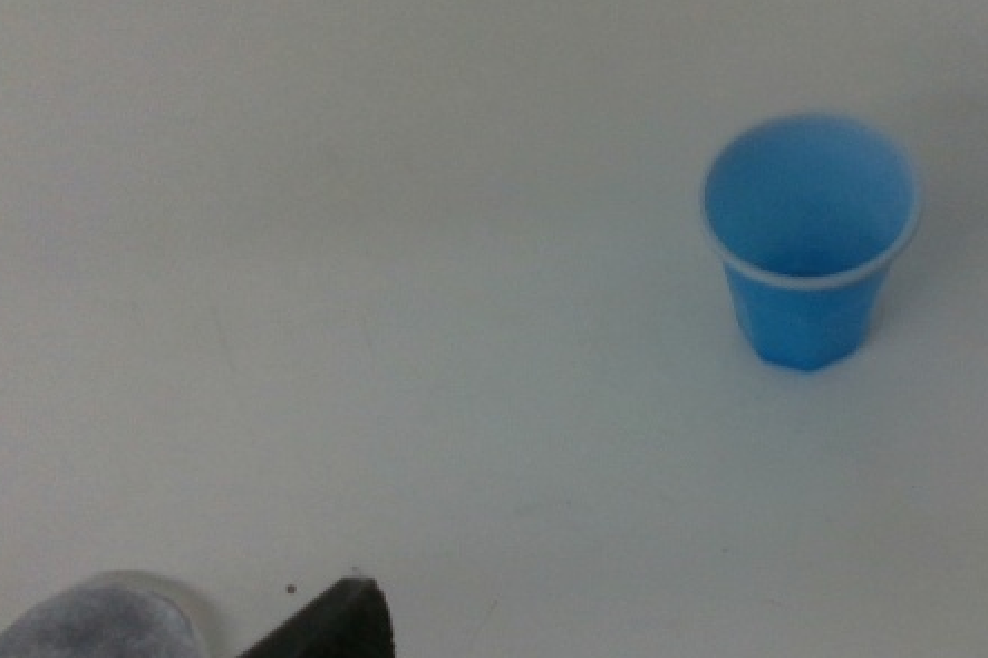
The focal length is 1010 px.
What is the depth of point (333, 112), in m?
0.469
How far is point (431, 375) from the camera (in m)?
0.390
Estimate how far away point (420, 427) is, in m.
0.379
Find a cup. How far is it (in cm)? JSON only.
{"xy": [810, 184], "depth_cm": 34.8}
